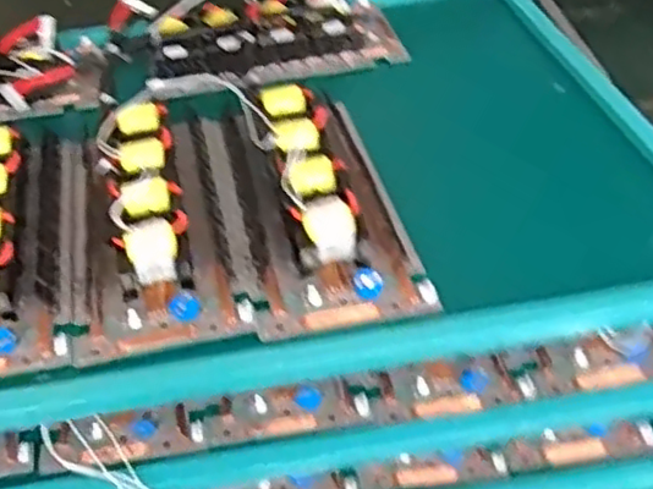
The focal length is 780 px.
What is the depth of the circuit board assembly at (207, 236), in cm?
66.8
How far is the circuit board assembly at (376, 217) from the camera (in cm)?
68.2
